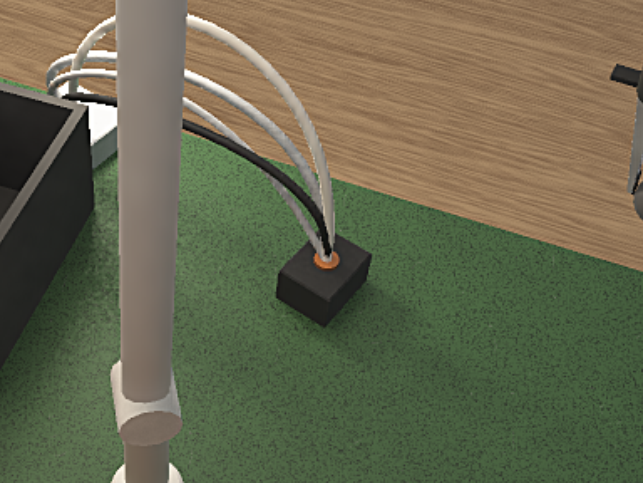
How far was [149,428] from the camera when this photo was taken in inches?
34.83

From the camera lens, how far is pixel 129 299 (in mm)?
772

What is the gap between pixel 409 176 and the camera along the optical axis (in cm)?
247.5

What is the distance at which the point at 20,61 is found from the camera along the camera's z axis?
102.17 inches

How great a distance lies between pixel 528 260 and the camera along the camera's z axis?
4.338ft

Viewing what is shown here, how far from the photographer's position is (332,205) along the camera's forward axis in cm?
116.3

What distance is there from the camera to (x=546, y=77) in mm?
2769

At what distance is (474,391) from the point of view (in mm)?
1186
